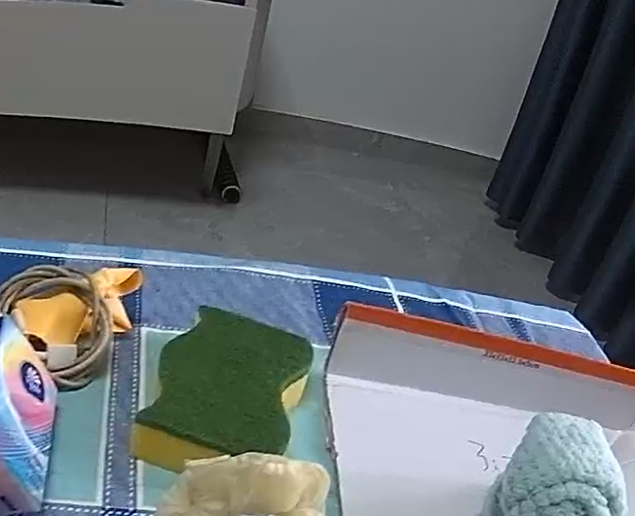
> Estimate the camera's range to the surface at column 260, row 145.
Approximately 1.74 metres.
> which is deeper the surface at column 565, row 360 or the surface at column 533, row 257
The surface at column 533, row 257.
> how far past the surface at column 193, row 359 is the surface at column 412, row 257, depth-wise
Approximately 1.11 metres.
